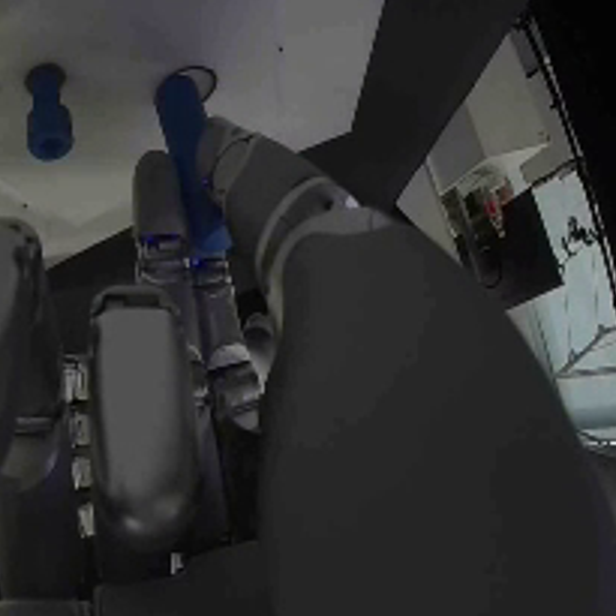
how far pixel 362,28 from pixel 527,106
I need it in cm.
About 185.2 centimeters
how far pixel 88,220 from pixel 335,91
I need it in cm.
About 14.1 centimeters
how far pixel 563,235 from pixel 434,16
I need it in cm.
About 360.9 centimeters
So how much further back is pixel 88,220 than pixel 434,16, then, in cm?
About 3.2 centimeters
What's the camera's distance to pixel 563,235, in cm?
About 305.6 centimeters
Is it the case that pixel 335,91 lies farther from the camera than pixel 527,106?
No
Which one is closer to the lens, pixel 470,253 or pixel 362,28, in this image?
Pixel 362,28
